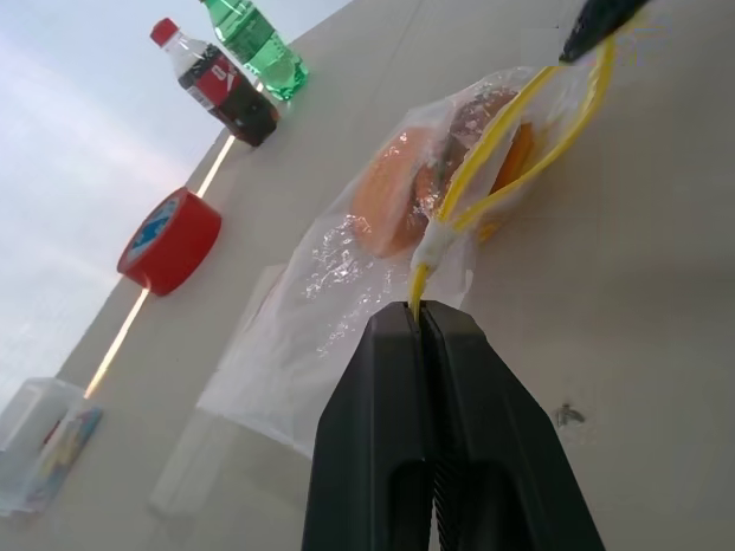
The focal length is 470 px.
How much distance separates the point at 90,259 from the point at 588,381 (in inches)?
33.35

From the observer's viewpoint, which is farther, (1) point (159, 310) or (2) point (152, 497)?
(1) point (159, 310)

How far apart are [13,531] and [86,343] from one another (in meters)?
0.23

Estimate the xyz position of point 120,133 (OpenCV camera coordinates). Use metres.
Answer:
(-0.434, -0.251, 0.815)

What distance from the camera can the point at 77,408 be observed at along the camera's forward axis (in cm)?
40.6

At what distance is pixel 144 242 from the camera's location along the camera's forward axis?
1.595ft

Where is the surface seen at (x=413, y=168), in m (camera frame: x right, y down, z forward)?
(0.023, -0.054, 0.235)

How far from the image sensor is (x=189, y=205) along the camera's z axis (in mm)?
495

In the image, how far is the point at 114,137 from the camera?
80.9 cm

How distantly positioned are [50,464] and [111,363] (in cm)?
12.4

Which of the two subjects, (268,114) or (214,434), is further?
(268,114)

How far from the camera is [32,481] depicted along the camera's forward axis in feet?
1.26

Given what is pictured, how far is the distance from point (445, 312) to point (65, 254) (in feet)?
2.80

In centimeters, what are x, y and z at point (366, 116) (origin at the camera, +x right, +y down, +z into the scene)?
(-0.1, -14.1, 41.3)

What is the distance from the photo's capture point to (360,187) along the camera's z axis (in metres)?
0.27

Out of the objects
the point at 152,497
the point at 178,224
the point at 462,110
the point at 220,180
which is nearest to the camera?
the point at 462,110

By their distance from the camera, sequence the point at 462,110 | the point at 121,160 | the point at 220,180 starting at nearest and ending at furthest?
the point at 462,110 < the point at 220,180 < the point at 121,160

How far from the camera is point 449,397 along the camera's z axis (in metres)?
0.07

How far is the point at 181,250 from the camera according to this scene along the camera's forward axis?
19.06 inches

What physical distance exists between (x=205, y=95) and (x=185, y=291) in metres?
0.24

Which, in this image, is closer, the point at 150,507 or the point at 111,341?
the point at 150,507

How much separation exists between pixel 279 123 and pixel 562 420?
0.54 meters

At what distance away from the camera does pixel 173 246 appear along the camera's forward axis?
1.579 feet
